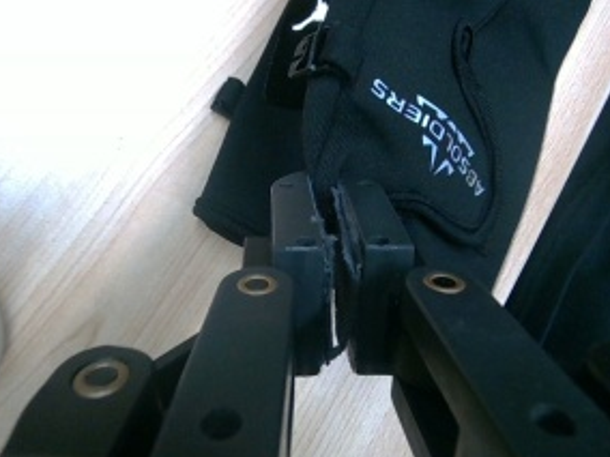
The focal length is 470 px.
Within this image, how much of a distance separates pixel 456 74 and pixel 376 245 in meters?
0.09

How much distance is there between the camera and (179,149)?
164 millimetres

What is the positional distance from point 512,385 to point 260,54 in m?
0.15

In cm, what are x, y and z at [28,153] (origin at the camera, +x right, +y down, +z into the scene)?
(-9.2, -2.5, 15.2)

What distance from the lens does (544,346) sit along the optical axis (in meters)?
0.21

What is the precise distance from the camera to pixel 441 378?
6.6 centimetres

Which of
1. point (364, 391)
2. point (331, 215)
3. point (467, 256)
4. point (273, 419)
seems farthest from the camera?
point (364, 391)

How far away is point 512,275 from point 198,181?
0.13 metres

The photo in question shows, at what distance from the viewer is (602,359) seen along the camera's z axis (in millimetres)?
62

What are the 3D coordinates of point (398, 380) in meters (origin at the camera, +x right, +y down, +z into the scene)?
(0.017, 0.028, 0.085)

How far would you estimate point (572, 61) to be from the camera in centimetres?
20.5

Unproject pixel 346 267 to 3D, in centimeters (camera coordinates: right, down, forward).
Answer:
(0.8, 0.7, 9.0)

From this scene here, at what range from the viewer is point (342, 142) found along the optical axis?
0.11 m

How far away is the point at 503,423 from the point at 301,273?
4.2cm

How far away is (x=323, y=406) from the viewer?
0.17m

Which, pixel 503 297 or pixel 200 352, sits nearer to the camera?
pixel 200 352

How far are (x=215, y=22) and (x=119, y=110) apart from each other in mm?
49

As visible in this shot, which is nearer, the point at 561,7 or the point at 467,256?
the point at 467,256

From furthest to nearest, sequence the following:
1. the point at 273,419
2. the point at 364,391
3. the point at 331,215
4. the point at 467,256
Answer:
the point at 364,391, the point at 467,256, the point at 331,215, the point at 273,419

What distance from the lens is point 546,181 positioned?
0.646ft

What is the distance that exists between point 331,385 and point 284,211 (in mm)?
94

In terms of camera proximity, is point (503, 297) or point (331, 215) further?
point (503, 297)

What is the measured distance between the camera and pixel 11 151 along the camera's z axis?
0.15m
